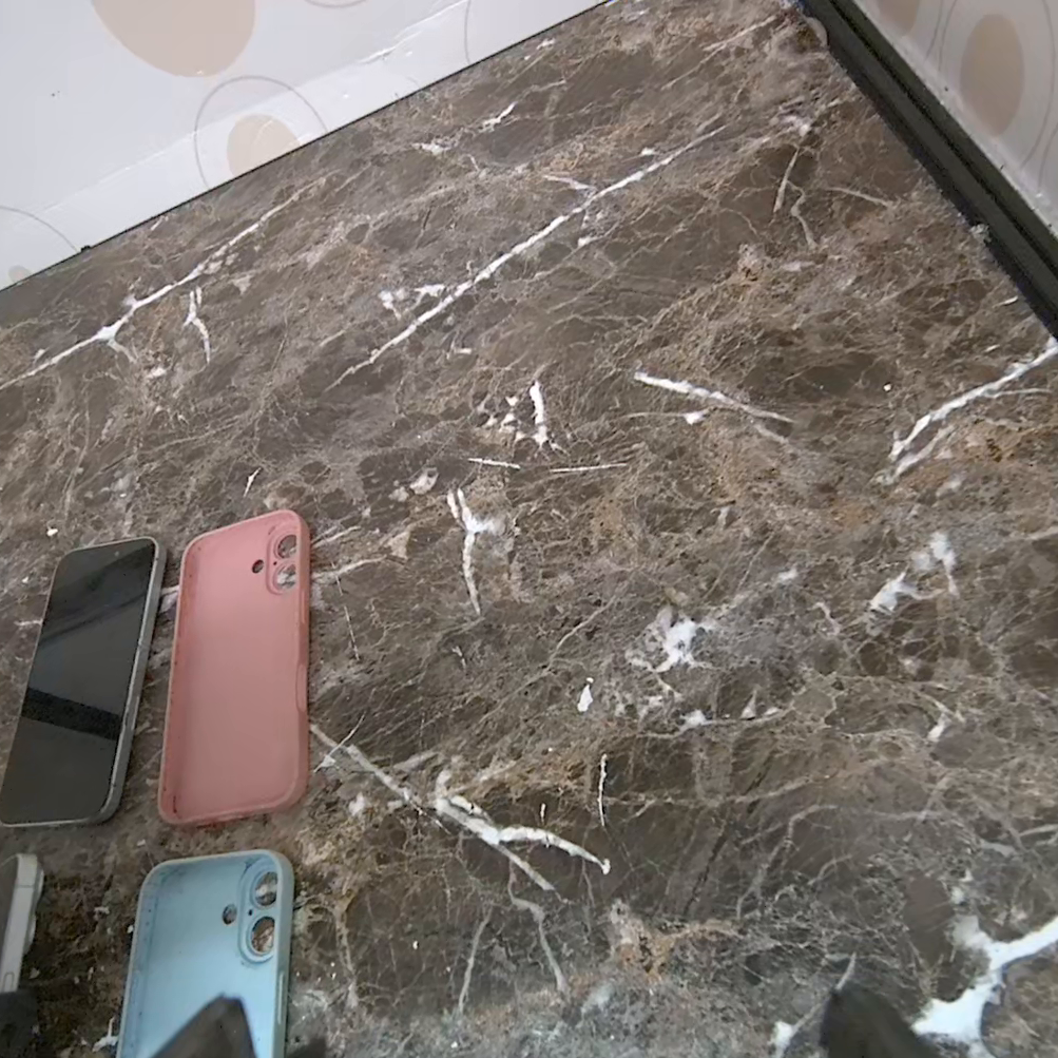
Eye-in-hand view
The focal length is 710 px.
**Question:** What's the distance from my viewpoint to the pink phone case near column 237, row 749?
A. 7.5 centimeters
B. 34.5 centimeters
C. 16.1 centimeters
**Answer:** B. 34.5 centimeters

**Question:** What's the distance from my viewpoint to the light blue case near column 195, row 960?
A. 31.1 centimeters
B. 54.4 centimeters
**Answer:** A. 31.1 centimeters

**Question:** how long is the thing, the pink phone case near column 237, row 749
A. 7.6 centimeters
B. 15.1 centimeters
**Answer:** B. 15.1 centimeters

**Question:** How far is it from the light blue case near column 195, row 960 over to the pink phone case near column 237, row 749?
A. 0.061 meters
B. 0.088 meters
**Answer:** B. 0.088 meters

